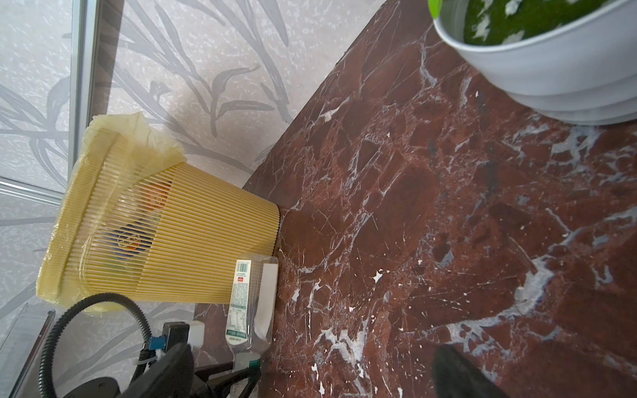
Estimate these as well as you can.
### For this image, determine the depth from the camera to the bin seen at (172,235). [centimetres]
37.5 centimetres.

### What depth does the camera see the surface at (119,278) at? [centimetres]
33.9 centimetres.

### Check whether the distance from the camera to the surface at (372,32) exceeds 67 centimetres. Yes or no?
No.

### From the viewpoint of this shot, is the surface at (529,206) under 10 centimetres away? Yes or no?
No.

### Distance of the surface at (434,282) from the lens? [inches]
9.2 inches.

